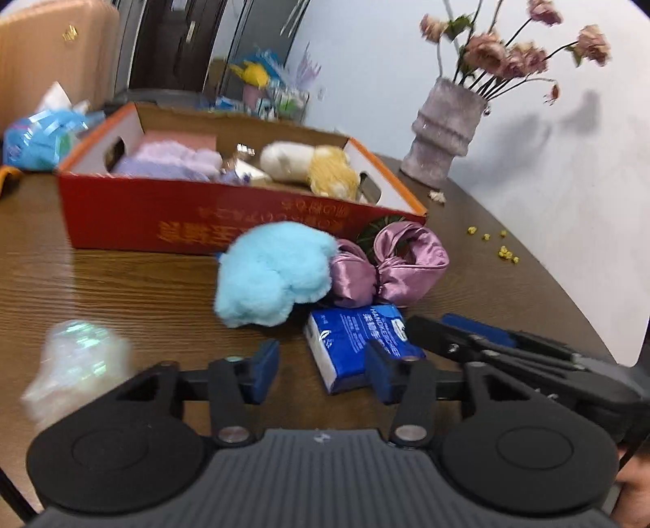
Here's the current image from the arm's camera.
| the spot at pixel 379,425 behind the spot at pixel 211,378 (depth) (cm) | 9.2 |
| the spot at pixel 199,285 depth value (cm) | 21.6 |
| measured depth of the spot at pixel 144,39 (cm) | 273.8 |
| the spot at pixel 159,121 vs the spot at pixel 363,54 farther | spot at pixel 363,54 |
